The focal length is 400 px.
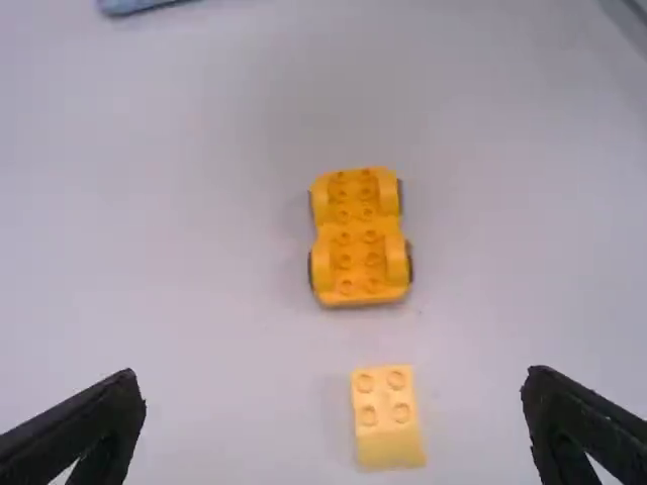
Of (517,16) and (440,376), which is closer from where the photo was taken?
(440,376)

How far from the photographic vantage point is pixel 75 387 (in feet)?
0.799

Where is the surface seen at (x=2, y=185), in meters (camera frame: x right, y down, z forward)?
(-0.288, -0.053, 0.342)

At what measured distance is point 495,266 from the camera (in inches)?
9.65

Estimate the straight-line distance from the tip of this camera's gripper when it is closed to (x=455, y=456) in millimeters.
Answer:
141

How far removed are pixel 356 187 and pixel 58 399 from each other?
229 mm

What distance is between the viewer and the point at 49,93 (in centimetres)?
39.8

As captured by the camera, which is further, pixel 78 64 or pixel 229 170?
pixel 78 64

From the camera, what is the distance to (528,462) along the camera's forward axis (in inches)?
7.62

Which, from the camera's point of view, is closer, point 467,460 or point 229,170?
point 467,460

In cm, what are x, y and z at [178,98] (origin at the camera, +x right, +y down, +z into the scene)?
(-14.3, -13.8, 36.5)

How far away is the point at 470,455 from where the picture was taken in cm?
19.8

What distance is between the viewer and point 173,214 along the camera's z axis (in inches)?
11.77

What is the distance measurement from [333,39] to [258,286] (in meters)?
0.257

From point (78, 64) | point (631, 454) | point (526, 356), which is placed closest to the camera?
point (631, 454)

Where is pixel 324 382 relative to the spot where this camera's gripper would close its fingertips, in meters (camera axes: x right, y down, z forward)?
(-0.005, 0.043, 0.130)

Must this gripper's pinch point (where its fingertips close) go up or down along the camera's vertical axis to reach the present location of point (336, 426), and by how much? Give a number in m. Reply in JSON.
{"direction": "down", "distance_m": 0.063}

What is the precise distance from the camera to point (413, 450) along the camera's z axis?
0.194 metres

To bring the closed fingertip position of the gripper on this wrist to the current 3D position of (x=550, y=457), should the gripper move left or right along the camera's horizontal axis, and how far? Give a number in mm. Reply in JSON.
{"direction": "right", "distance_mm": 46}

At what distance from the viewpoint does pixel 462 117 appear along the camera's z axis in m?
0.307

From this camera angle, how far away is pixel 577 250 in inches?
9.56

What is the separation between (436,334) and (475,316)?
0.085 ft

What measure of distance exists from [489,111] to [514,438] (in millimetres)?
232

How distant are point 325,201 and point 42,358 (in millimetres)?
212

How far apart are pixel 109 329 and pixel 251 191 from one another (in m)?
0.136

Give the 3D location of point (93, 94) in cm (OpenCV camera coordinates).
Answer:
(-23.6, -15.0, 38.6)

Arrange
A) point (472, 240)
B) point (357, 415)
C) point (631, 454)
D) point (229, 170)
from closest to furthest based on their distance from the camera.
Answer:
point (631, 454), point (357, 415), point (472, 240), point (229, 170)
